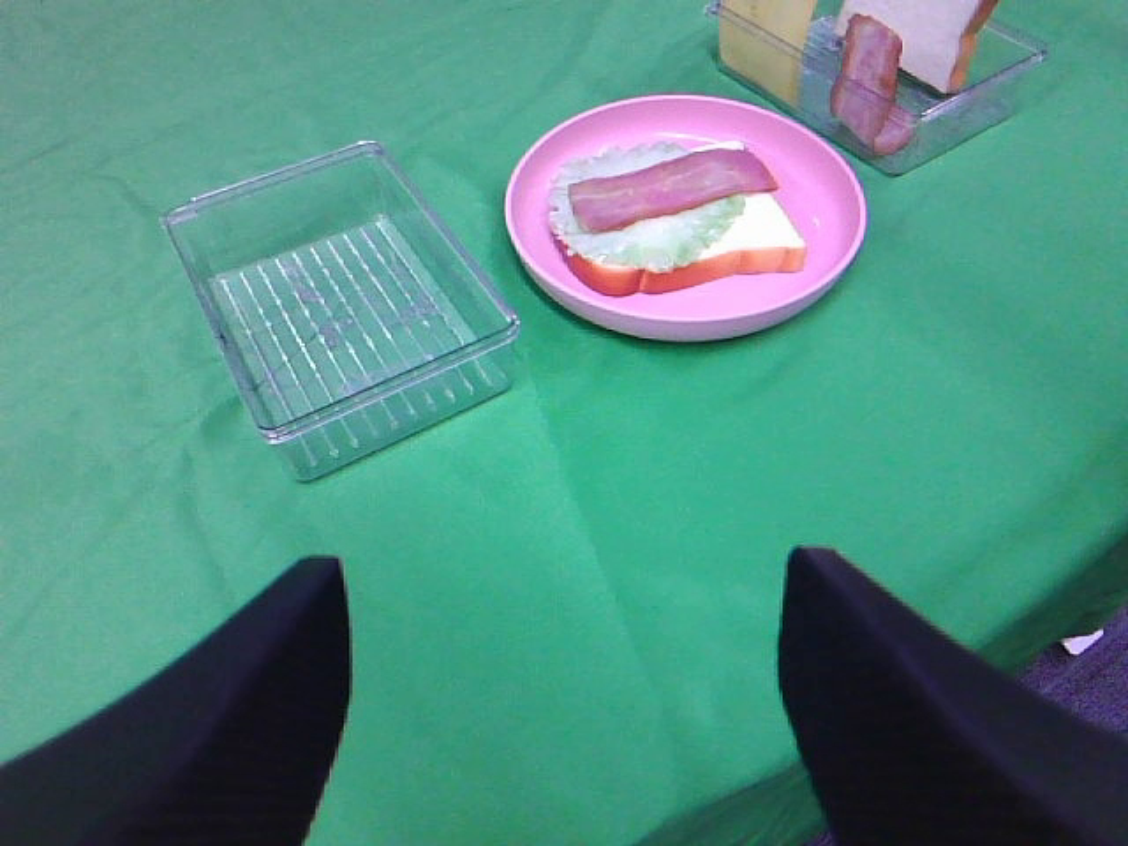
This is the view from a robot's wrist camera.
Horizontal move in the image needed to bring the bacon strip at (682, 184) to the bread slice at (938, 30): right.
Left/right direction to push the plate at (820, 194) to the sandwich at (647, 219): left.
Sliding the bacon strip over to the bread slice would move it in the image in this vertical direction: up.
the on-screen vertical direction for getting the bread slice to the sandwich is down
